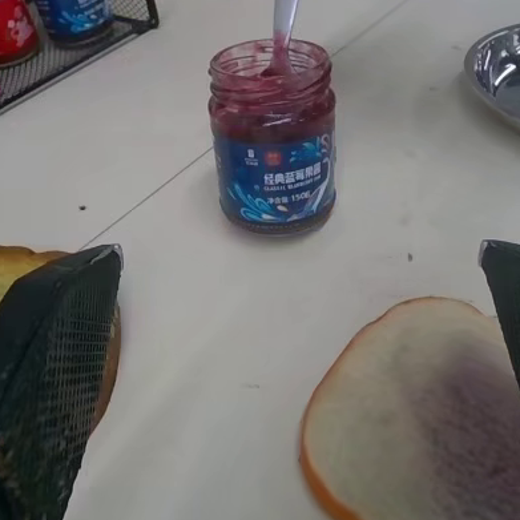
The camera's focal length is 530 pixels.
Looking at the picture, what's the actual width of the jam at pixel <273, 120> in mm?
53
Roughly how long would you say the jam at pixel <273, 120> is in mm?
87
